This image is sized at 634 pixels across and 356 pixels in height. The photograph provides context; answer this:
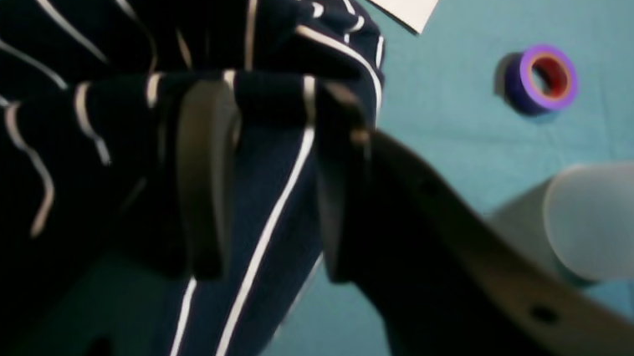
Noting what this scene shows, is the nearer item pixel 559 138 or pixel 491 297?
pixel 491 297

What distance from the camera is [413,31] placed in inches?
13.34

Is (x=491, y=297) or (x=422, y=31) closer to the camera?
(x=491, y=297)

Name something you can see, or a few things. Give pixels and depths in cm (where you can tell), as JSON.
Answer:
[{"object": "t-shirt", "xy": [11, 158]}, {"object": "purple tape roll", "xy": [541, 78], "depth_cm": 36.5}]

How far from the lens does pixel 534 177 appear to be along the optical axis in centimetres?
35.4

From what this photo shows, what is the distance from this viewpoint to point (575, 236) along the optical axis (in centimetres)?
33.4

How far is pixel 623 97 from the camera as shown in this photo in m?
0.402

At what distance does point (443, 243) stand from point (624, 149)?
0.397m

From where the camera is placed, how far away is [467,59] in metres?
0.352

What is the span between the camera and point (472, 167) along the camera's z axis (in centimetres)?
33.6

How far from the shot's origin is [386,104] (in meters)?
0.321

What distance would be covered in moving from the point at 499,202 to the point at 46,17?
31.0 cm

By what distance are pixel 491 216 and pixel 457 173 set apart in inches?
1.49

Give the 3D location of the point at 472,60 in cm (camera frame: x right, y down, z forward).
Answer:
(11.6, -8.9, 35.3)

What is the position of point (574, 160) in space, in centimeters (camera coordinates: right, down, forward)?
(19.5, -1.4, 37.1)

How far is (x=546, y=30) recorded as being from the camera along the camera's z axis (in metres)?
0.385

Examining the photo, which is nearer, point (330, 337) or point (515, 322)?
point (515, 322)

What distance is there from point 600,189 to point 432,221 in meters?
0.300
